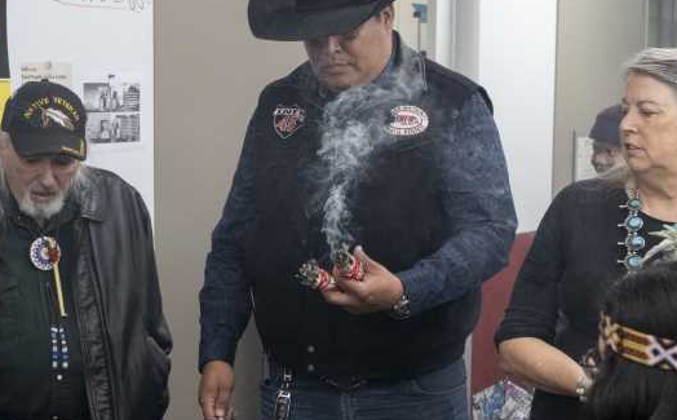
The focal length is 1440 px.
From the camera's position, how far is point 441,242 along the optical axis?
11.5 feet

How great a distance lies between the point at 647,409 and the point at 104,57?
2.88 metres

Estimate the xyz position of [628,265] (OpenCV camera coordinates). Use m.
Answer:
(0.66, 0.13, 3.27)

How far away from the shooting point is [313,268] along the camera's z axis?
3289mm

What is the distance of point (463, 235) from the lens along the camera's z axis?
3425 mm

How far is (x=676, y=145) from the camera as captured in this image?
3.26 meters

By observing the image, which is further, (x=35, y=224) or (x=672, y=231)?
(x=35, y=224)

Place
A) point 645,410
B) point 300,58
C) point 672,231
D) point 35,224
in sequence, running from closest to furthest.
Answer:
point 645,410
point 672,231
point 35,224
point 300,58

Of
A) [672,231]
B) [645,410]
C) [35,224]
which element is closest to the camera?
[645,410]

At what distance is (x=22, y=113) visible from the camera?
3699 millimetres

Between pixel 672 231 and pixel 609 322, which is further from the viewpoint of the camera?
pixel 672 231

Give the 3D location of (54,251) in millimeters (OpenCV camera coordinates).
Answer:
(-736, 107, 3733)

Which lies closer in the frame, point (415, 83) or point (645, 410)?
point (645, 410)

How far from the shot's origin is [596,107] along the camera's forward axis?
26.9 feet

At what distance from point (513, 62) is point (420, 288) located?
4.00 metres

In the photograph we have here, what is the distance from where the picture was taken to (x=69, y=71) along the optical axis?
14.3 feet

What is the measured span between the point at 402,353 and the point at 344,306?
9.1 inches

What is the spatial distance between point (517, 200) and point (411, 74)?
12.2ft

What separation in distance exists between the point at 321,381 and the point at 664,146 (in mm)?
991

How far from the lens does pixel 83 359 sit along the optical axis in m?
3.70

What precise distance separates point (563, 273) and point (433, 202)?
1.17ft

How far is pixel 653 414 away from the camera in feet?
6.52

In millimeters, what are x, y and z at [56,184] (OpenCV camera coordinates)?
(-733, -67, 3735)
